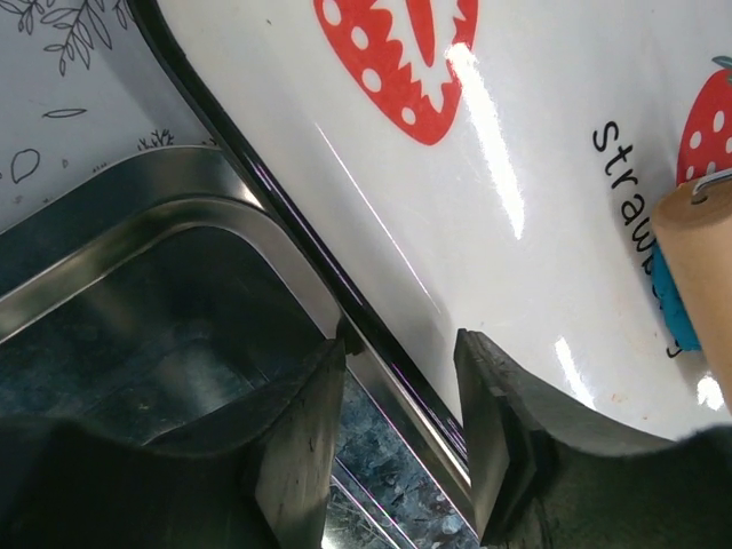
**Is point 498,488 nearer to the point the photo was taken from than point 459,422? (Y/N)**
Y

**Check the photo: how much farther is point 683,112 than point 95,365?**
About 3.4 cm

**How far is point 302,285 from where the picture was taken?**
About 14.4 cm

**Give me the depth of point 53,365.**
About 13.1 cm

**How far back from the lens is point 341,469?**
About 16.4 cm

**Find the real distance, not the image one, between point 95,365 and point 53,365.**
About 0.9 cm

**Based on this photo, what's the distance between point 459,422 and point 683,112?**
About 13.7 cm

